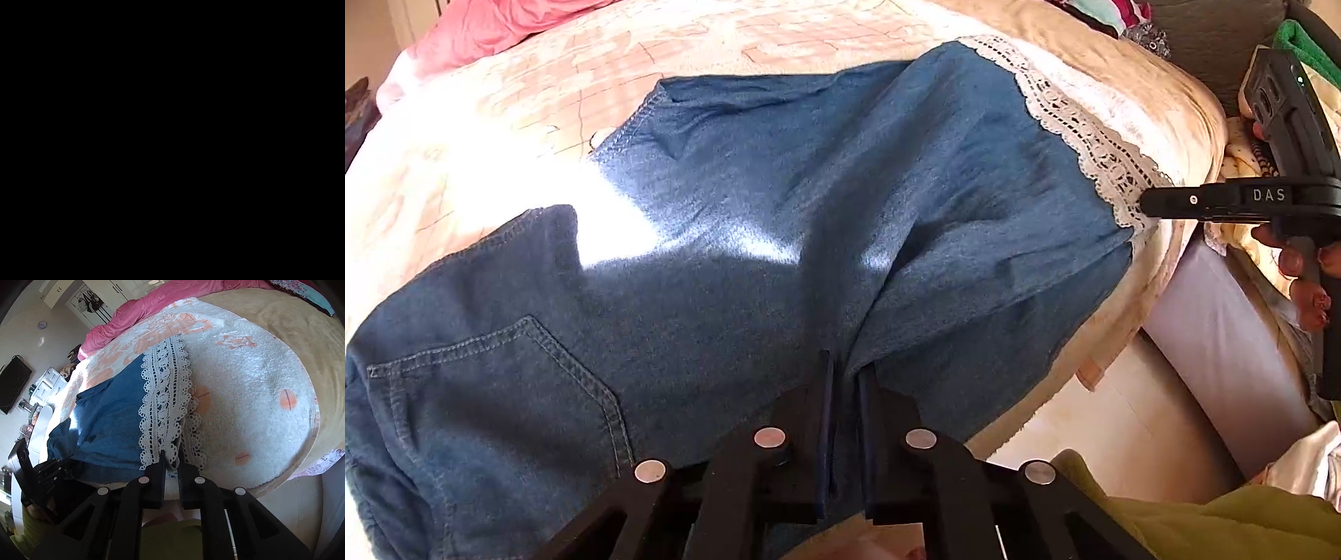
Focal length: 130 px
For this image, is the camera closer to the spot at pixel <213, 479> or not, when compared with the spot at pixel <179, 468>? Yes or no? no
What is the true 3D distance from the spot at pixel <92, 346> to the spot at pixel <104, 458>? ~0.971 m
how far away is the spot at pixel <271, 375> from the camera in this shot ~0.111 m
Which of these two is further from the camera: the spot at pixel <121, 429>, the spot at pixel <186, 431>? the spot at pixel <121, 429>
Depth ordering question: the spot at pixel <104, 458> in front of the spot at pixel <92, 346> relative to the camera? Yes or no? yes
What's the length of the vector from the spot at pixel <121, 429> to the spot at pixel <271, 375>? ~0.203 m
